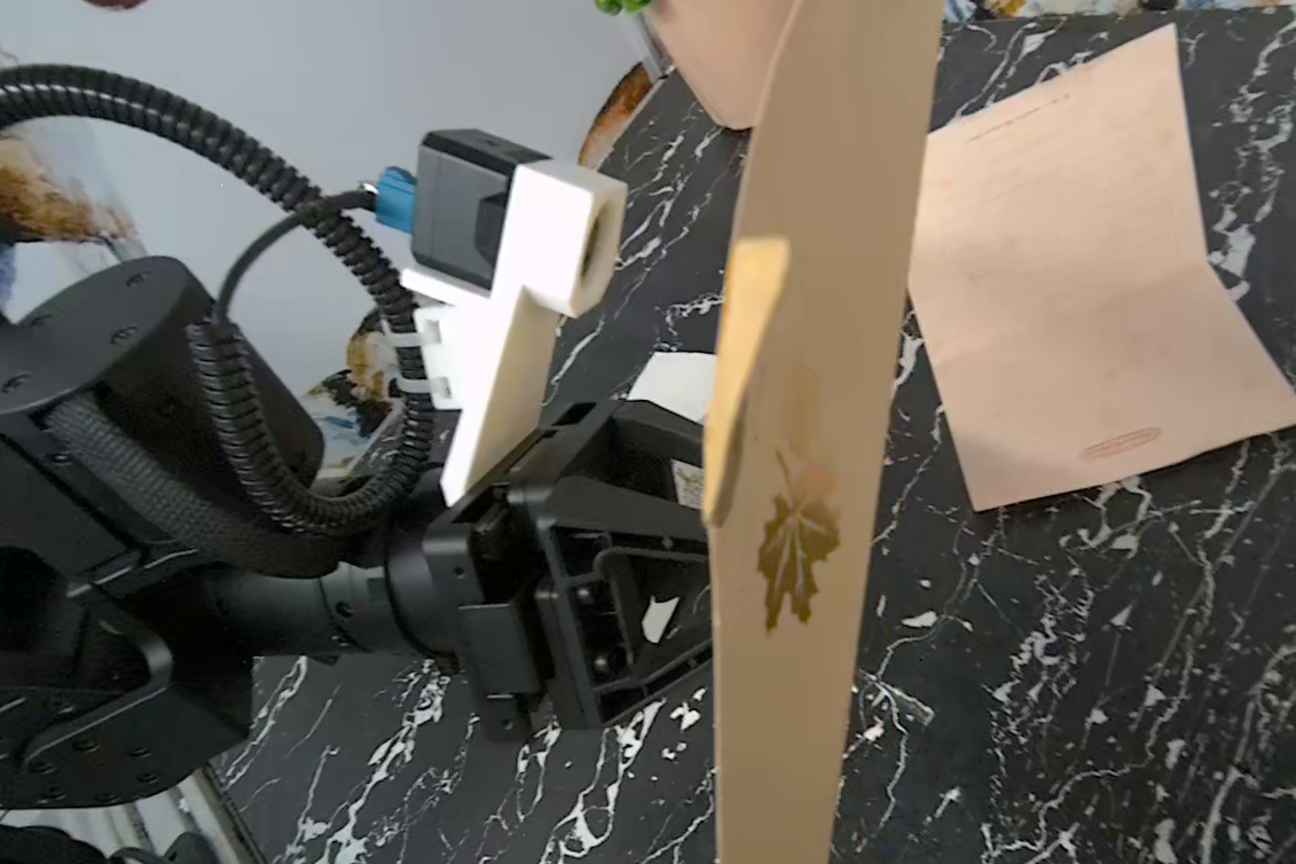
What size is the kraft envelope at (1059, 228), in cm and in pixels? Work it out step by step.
Real span ≈ 17.5 cm
Edges: (1013, 96), (1145, 470)
Apparent span = √((1145 − 1013)² + (470 − 96)²) = 397 px
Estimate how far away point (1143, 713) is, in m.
0.297
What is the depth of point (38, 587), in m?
0.221
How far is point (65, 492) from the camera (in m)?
0.185
